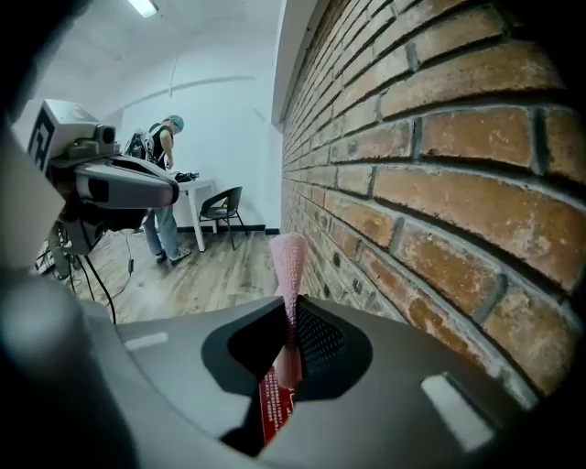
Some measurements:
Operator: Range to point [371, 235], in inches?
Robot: About 7.7 inches
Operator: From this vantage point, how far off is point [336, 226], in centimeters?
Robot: About 30.9 centimeters
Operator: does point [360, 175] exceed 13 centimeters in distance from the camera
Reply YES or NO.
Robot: YES
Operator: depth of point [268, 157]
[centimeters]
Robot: About 158.3 centimeters
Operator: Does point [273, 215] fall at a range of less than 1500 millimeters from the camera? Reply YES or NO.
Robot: NO
